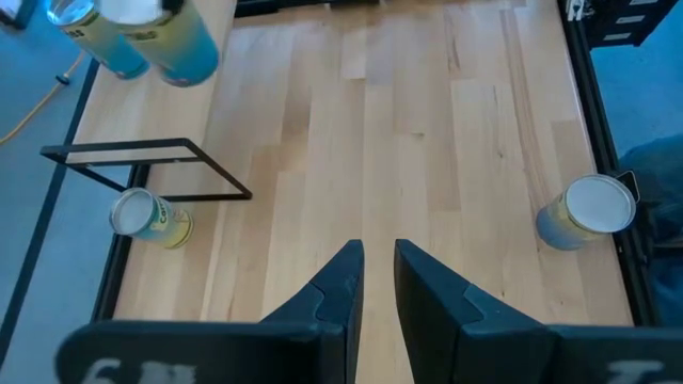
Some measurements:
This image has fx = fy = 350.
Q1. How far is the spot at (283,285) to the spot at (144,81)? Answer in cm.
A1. 34.9

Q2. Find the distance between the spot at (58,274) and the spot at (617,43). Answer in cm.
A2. 206.1

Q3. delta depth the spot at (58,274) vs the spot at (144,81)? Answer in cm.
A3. 101.5

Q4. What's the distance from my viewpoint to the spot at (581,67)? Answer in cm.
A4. 53.8

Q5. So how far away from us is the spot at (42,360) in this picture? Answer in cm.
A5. 136.7

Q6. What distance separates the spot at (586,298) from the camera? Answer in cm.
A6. 43.0

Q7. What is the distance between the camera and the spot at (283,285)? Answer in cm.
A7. 49.8

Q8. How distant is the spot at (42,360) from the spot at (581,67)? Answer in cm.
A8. 197.9

